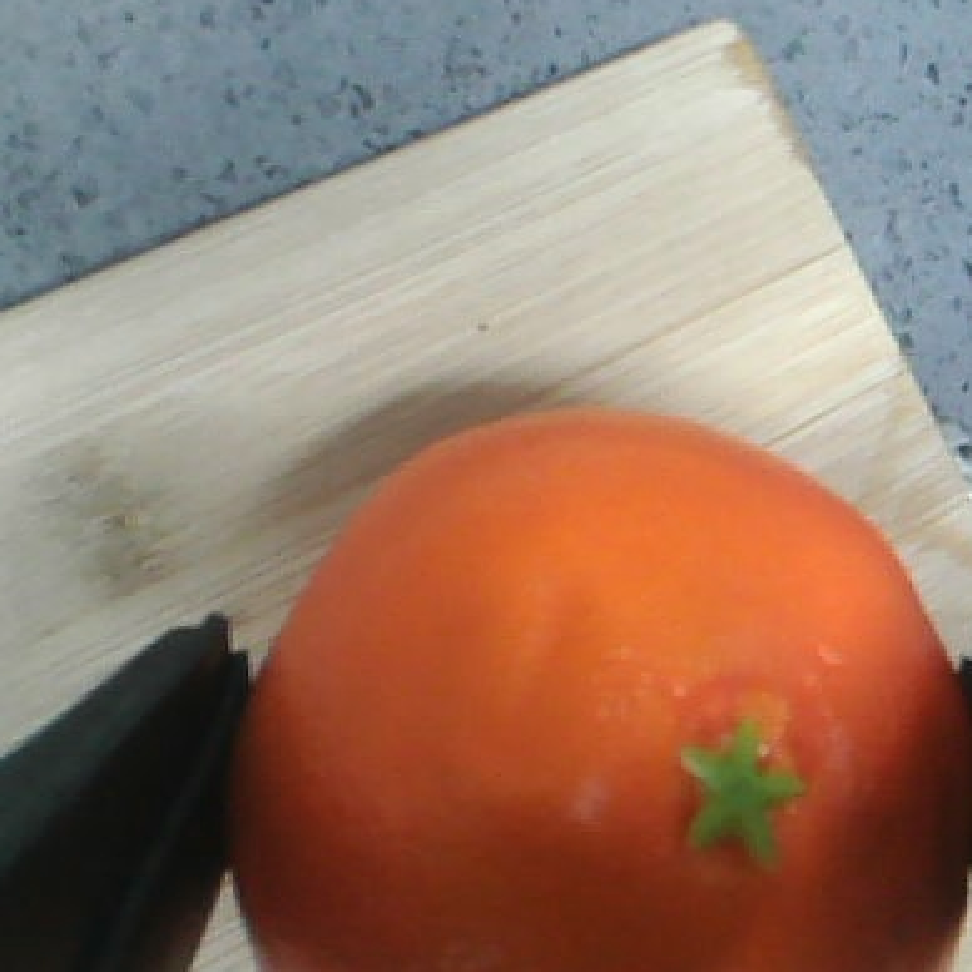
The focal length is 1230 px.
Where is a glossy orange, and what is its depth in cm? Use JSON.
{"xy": [577, 599], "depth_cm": 9.1}
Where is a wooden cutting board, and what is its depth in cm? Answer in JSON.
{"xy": [131, 457], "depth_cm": 14.0}
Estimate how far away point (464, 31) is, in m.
0.17
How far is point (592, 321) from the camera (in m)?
0.15
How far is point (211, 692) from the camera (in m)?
0.10
